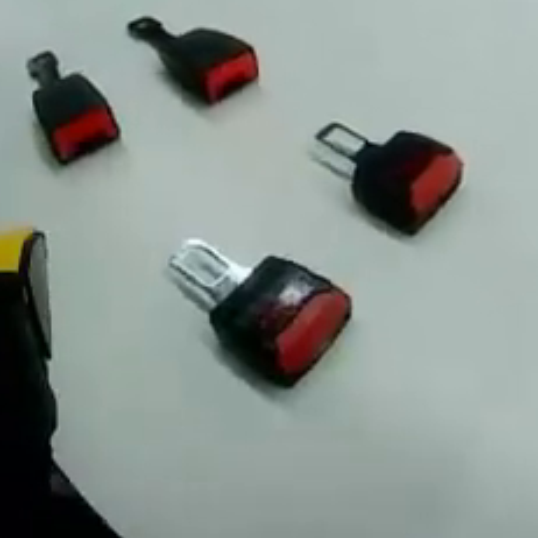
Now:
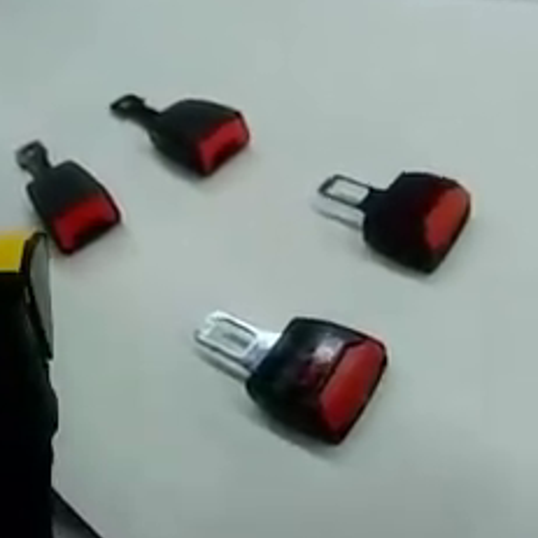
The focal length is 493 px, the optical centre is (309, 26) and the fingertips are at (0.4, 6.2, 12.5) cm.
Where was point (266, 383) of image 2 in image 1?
[230, 318]
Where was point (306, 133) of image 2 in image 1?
[314, 77]
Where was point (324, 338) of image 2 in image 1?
[293, 281]
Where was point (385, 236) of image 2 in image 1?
[372, 191]
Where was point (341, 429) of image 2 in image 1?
[294, 374]
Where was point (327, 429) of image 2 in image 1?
[281, 373]
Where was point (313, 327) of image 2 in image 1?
[284, 268]
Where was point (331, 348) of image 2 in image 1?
[298, 291]
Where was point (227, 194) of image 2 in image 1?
[228, 126]
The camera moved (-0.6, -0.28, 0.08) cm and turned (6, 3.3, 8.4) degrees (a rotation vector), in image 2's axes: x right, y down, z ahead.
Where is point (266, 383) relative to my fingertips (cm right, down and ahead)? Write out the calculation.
Match in image 1: (230, 318)
Lens distortion: too large to triangulate
Estimated depth ≈ 16.6 cm
Right of the camera ≈ -1.8 cm
Down from the camera ≈ 15.0 cm
Offset = (right, down, depth) - fingertips = (-1.8, 15.0, 16.6) - (0.4, 6.2, 12.5) = (-2.2, 8.8, 4.1) cm
Between the fingers? no
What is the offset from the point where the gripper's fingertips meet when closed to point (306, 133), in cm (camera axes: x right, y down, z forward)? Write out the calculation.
Match in image 1: (314, 77)
Lens distortion: small
With the camera's turn undone = (314, 77) rotated by (-6, -3.3, -8.4) degrees = (297, 131)
Parallax in x = 297 - 306 = -9 px, too small to triangulate
Estimated depth ≈ 36.9 cm
Right of the camera ≈ -0.3 cm
Down from the camera ≈ 8.2 cm
Offset = (right, down, depth) - fingertips = (-0.3, 8.2, 36.9) - (0.4, 6.2, 12.5) = (-0.7, 2.0, 24.4) cm
Between the fingers? no
